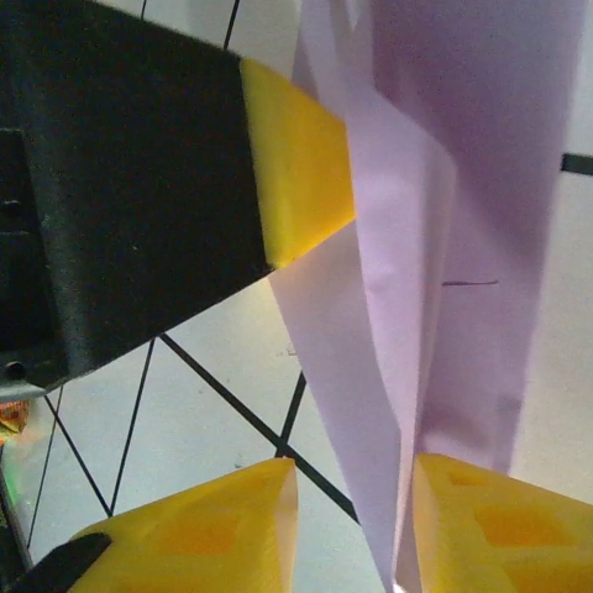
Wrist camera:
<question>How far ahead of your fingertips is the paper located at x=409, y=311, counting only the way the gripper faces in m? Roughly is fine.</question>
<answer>0.04 m</answer>
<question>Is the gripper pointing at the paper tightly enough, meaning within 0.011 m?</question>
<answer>no</answer>
